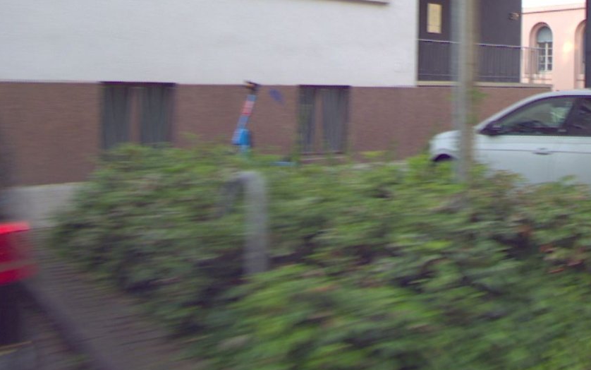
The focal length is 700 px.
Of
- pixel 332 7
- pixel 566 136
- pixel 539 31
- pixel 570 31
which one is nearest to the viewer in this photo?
pixel 566 136

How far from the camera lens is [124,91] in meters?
9.26

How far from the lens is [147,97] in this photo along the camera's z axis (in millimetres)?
9383

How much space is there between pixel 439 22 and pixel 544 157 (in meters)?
8.72

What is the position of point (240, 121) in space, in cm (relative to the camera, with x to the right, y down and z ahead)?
(-72, -84, 958)

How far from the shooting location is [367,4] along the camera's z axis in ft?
35.1

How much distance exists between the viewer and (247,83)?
9390 millimetres

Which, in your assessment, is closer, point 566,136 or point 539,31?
point 566,136

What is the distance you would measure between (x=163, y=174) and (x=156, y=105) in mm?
3604

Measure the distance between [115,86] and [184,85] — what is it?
853mm

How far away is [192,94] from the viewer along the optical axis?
9.48 meters

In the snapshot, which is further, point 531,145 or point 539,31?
point 539,31

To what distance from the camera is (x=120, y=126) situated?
9.23 metres

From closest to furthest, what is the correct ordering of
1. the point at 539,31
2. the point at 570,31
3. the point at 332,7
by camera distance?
1. the point at 332,7
2. the point at 570,31
3. the point at 539,31

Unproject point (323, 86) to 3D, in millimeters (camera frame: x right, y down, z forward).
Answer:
(426, -1434, 10632)

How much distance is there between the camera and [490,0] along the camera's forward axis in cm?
1539

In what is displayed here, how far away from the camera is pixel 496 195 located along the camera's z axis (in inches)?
278

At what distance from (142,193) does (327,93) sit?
17.5 ft

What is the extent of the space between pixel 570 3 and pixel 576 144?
78.0ft

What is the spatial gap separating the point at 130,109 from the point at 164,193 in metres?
3.83

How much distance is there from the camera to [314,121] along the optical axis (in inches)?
420

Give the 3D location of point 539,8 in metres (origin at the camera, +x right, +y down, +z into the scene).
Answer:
(10.55, -7.26, 28.78)

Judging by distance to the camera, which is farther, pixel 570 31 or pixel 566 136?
pixel 570 31
